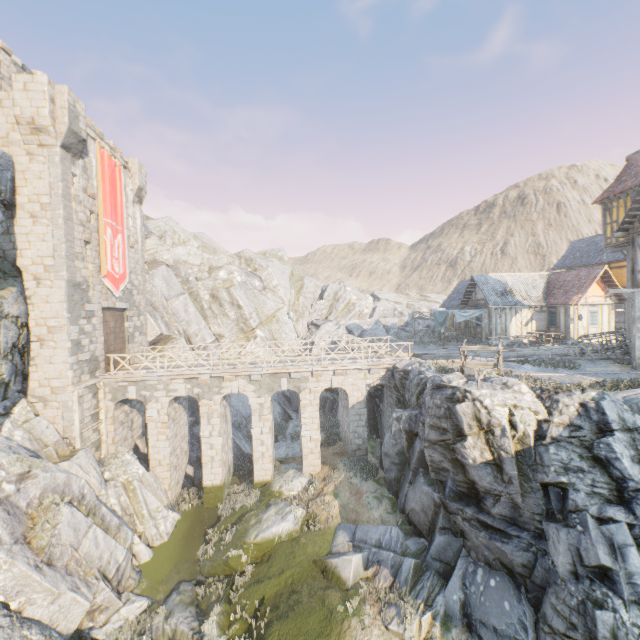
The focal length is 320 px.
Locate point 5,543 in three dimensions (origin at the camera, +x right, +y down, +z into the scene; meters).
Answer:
(-9.86, 7.01, 10.03)

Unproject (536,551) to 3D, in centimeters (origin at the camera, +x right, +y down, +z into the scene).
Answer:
(687, 735, 1016)

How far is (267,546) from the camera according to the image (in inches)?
570

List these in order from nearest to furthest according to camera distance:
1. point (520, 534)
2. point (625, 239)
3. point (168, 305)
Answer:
point (520, 534)
point (625, 239)
point (168, 305)

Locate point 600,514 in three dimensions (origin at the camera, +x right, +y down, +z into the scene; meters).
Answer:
(7.94, 5.51, 9.06)

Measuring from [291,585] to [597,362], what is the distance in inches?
783

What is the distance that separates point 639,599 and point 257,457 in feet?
54.3

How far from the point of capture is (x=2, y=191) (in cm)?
1434

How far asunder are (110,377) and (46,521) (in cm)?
821

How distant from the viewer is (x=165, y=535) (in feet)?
55.1

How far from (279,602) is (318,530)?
3663 mm

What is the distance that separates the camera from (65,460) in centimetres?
1447

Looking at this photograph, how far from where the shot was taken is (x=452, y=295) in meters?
36.9

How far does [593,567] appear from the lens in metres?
8.91

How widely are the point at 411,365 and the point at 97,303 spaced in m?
18.4

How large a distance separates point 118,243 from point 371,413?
21.0 metres

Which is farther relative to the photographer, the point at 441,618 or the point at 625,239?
the point at 625,239

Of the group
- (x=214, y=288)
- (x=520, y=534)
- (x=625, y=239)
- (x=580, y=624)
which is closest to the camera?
(x=580, y=624)

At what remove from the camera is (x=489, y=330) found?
28531 millimetres

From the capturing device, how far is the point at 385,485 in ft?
59.1

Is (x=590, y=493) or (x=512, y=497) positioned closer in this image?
(x=590, y=493)

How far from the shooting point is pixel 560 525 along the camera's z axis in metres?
9.49
